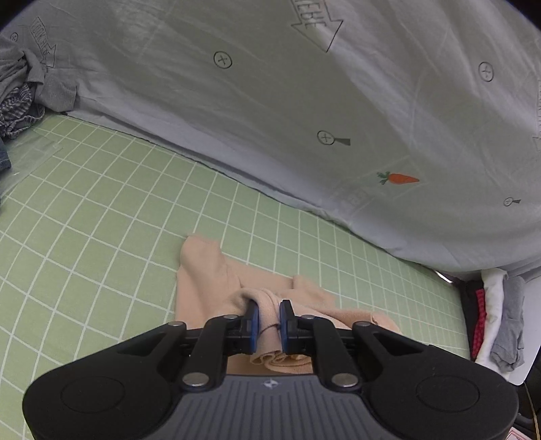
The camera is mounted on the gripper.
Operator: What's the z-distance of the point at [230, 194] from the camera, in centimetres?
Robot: approx. 37.4 centimetres
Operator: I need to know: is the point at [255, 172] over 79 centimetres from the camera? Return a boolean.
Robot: false
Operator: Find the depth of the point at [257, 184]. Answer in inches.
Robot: approx. 16.2 inches
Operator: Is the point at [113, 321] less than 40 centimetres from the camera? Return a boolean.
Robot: true
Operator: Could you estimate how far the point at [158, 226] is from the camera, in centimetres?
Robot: approx. 28.5 centimetres
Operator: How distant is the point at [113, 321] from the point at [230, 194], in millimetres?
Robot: approx. 246 millimetres
